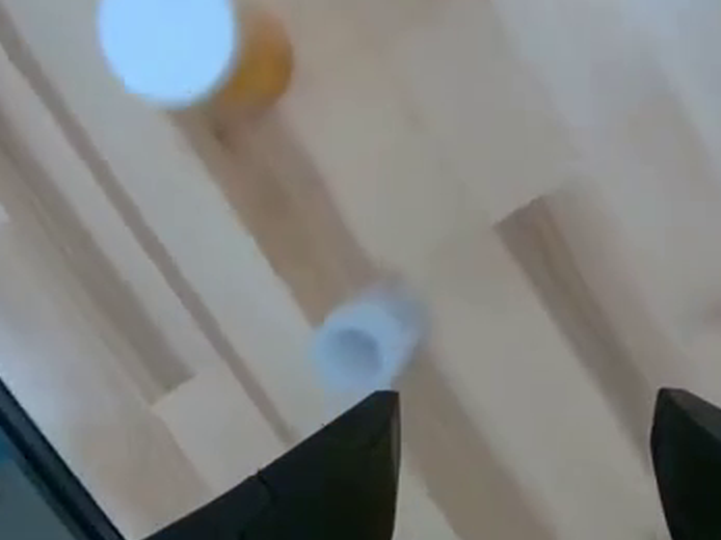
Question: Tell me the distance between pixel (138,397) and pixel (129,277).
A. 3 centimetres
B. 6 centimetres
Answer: B

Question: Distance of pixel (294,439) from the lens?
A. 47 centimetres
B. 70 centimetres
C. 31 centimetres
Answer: C

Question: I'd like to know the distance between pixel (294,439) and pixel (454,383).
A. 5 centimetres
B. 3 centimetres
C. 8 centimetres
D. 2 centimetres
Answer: C

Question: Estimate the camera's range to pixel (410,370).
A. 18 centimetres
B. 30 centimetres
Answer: B

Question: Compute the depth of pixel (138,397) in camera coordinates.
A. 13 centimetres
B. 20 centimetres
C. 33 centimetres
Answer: C

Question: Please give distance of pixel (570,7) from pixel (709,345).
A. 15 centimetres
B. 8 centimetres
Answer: A

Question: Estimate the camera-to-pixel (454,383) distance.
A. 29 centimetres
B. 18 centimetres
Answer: A

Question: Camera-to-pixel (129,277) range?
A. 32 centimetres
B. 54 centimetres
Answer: A

